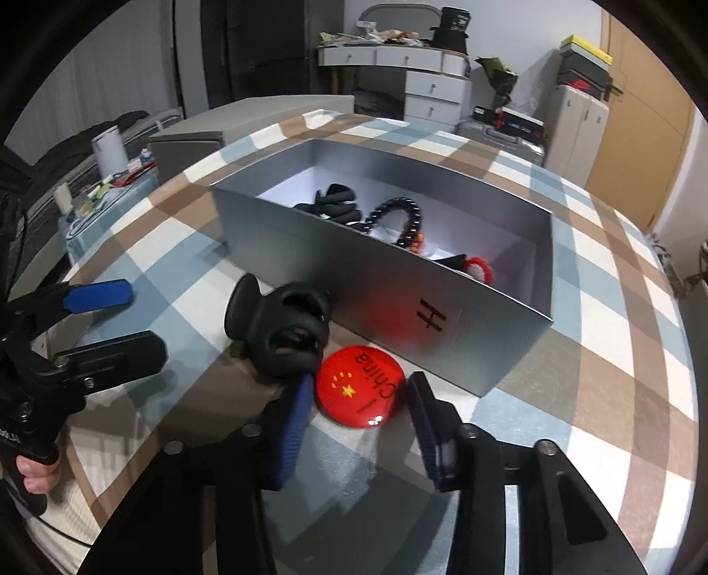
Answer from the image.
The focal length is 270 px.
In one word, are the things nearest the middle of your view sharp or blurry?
Sharp

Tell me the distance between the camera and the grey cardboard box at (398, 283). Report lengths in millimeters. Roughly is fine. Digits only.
103

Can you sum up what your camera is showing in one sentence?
Gripper fingers reach toward a round red badge and a black hair claw clip beside an open grey box of hair accessories on a checked tablecloth, with furniture in the room behind.

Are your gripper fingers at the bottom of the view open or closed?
Open, with the fingers apart

